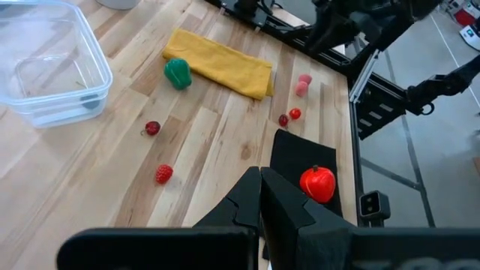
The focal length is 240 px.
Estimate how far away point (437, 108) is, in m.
2.973
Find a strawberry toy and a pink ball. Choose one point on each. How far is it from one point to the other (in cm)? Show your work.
Strawberry toy: pixel (163, 173), depth: about 35.2 cm
Pink ball: pixel (302, 86), depth: about 58.8 cm
Difference in the image plane: about 31.4 cm
Depth difference = 58.8 - 35.2 = 23.6 cm
Straight-line distance = sqrt(difference in the image plane^2 + depth difference^2) = sqrt(31.4^2 + 23.6^2) = 39.3 cm
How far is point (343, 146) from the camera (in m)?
0.564
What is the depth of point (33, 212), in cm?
28.6
